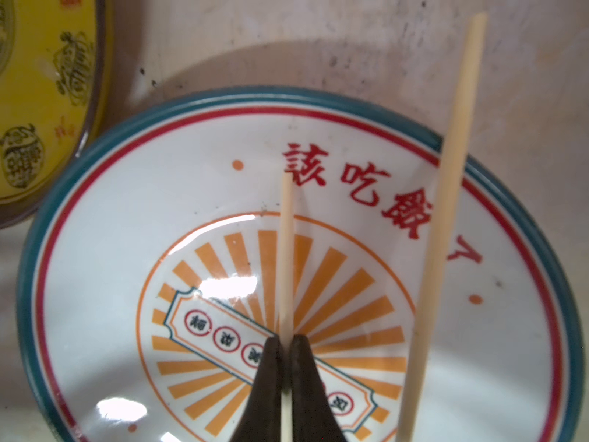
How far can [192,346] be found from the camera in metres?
0.114

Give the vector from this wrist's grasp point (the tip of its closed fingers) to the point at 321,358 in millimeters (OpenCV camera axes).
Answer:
(15, 7, 14)

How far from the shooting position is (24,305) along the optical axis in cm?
9.6

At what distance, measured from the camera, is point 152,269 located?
0.102 meters

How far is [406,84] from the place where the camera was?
0.282 feet

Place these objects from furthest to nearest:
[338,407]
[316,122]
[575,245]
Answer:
[338,407] → [575,245] → [316,122]

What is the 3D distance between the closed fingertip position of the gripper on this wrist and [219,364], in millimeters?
40

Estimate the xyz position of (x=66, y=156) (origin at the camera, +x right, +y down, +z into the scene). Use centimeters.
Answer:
(-8.7, -2.3, 8.9)

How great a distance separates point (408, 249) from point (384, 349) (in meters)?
0.044

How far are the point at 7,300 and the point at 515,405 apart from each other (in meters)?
0.231

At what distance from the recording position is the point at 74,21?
3.19 inches

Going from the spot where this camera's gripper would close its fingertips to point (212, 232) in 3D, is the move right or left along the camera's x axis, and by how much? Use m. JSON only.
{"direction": "left", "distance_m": 0.029}

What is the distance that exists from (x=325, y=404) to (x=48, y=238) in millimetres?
109

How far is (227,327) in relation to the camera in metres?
0.110

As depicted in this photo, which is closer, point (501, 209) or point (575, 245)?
point (501, 209)

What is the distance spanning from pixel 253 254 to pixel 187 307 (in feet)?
0.129

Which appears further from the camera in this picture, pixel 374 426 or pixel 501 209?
pixel 374 426

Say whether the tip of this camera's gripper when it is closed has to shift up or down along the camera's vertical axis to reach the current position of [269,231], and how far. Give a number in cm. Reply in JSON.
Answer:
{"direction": "up", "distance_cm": 4.6}

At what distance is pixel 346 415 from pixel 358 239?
0.266 ft

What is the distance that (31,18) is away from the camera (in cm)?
8.4

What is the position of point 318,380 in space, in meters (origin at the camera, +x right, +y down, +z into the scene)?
(0.007, 0.045, 0.075)

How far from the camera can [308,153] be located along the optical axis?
0.257 feet

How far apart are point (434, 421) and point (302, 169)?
0.365 feet

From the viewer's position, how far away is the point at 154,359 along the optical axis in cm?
11.7

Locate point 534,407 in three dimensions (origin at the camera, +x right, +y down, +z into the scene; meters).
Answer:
(0.082, 0.059, 0.089)

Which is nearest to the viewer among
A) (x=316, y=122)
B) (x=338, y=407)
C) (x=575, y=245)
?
(x=316, y=122)
